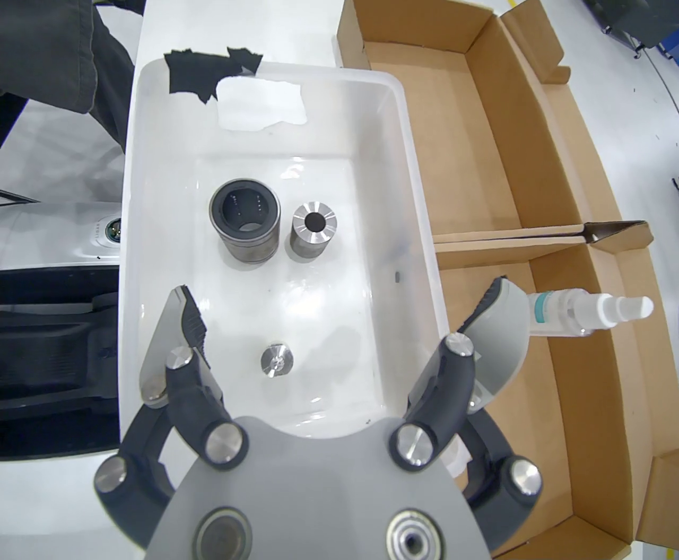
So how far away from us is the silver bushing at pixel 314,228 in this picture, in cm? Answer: 22.9
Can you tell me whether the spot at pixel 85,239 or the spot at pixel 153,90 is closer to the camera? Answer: spot at pixel 153,90
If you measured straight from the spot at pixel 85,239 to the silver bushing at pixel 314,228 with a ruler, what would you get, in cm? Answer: 46.3
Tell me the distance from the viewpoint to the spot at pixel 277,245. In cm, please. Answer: 24.8
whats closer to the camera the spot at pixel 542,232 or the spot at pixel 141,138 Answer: spot at pixel 141,138
